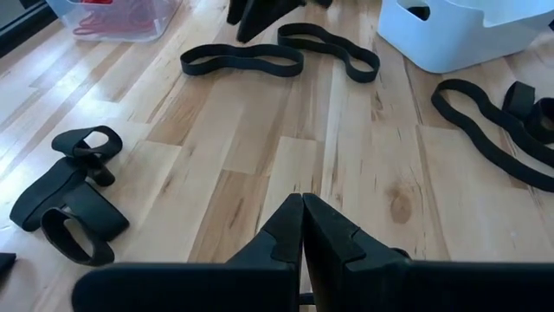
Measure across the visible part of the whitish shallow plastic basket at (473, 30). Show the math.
Real size ≈ 18.6 cm
Edge pixels: (383, 36), (536, 36)
Size in pixels = 536 - 383 = 153 px
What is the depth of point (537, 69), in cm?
34.8
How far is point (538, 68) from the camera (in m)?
0.349
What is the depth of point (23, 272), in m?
0.190
